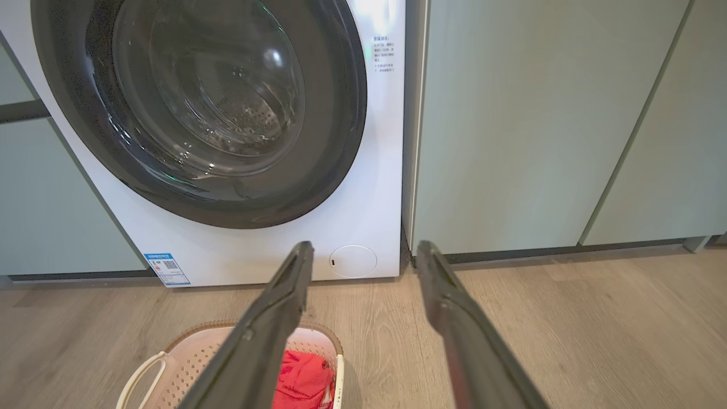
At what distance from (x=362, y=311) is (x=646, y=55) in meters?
0.74

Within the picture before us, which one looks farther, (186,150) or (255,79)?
(186,150)

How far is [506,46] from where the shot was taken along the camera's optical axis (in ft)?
1.44

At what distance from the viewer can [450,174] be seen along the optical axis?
55.9cm

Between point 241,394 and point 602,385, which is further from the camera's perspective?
point 602,385

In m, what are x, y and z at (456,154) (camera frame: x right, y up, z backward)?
(0.186, 0.095, -0.536)

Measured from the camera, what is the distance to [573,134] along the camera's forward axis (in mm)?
528

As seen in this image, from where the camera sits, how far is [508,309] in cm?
62.9

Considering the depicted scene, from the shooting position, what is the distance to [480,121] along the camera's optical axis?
503 millimetres

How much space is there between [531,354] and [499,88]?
1.678 feet

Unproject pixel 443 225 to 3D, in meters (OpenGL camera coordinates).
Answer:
(0.189, -0.049, -0.630)

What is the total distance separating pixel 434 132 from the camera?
0.51 metres

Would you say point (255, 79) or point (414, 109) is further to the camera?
point (414, 109)

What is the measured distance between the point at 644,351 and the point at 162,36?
1.03m

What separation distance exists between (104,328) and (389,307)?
69.0cm

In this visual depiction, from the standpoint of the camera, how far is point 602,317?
589 mm

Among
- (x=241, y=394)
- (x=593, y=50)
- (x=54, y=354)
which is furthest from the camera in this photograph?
(x=54, y=354)

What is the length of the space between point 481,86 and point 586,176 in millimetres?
334

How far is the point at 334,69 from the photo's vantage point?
400mm

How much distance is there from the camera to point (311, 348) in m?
0.48

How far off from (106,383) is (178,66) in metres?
0.63

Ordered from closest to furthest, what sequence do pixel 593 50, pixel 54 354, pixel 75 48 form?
pixel 75 48, pixel 593 50, pixel 54 354

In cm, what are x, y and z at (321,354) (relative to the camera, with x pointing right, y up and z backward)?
(-6.4, -25.3, -46.8)
